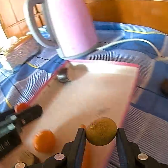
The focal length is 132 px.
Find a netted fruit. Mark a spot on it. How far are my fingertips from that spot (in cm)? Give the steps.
Where the fingertips would meet: pixel (101, 132), depth ≈ 12.9 cm
Netted fruit: pixel (101, 133), depth ≈ 10.6 cm
Ahead = object depth - fingertip depth = 10.6 - 12.9 = -2.3 cm
Right of the fingertips ≈ 0.0 cm
Down from the fingertips ≈ -0.6 cm
Distance = sqrt(ahead^2 + right^2 + down^2) = sqrt((-2.3)^2 + 0.0^2 + (-0.6)^2) = 2.4 cm
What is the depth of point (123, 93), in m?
0.250
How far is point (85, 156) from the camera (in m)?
0.174
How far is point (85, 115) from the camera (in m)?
0.232
